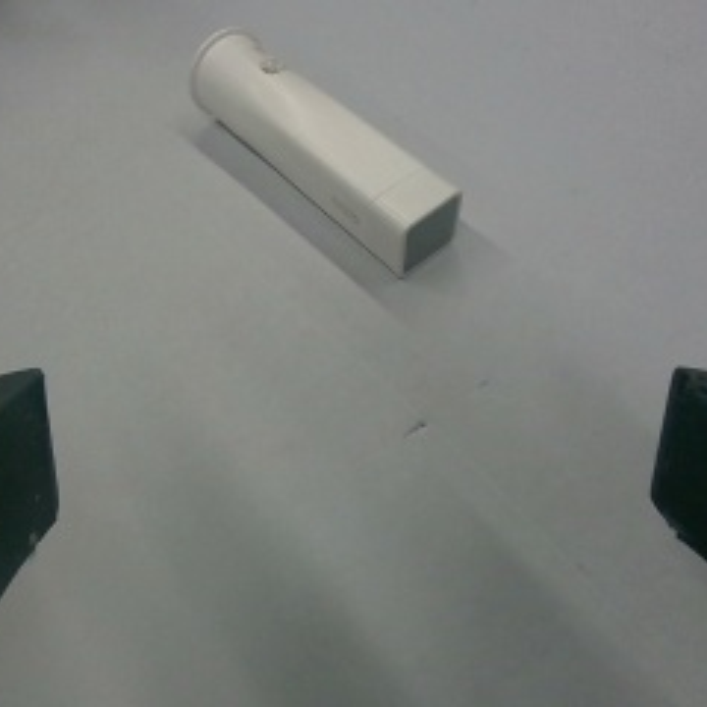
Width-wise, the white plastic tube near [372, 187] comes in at 23 mm.
